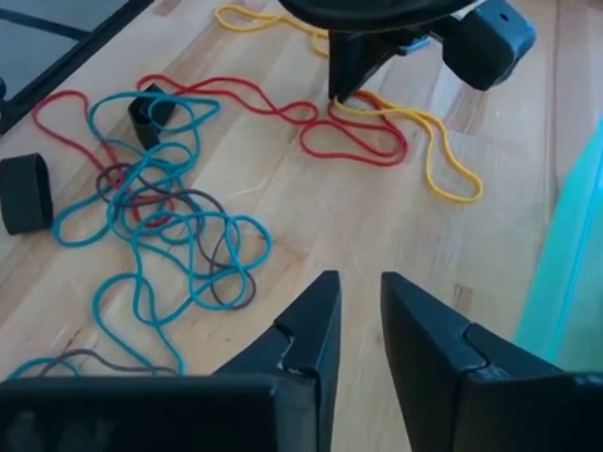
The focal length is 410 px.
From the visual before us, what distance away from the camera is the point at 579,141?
301 mm

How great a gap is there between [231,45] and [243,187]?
0.511 feet

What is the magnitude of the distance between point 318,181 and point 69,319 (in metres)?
0.163

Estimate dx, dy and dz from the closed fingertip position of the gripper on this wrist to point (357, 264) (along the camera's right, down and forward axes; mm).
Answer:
(15, 5, 134)

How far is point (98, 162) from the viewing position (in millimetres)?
280

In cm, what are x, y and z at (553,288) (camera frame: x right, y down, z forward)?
(12.3, 3.0, 19.0)

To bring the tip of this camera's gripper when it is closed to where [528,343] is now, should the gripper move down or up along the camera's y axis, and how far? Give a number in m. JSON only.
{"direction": "down", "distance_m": 0.040}

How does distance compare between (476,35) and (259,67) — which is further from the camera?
(259,67)

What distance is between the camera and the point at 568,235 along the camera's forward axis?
0.202 metres

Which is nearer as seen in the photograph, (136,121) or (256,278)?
(256,278)

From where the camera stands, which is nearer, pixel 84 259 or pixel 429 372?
pixel 429 372

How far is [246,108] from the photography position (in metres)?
0.312

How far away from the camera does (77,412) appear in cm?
3.5

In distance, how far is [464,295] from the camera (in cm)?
23.1

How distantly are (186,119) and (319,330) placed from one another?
26.5 cm

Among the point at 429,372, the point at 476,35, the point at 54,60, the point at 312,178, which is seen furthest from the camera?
the point at 54,60

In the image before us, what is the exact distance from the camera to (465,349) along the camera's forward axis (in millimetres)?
64

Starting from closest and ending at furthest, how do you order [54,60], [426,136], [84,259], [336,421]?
[336,421]
[84,259]
[426,136]
[54,60]

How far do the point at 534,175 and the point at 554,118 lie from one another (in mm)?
71

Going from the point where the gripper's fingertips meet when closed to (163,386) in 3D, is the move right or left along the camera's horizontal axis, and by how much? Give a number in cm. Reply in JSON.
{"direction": "left", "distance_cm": 3.0}

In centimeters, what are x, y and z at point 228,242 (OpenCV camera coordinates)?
(-4.3, 1.0, 24.6)

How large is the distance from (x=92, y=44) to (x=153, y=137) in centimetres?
14.0

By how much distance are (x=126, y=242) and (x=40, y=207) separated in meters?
0.050

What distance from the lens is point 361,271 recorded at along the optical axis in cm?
23.9

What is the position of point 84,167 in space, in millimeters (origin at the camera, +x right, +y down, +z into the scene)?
(-142, -38, 278)

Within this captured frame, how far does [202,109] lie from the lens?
31.0 cm

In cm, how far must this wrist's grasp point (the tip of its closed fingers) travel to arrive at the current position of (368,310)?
12.3
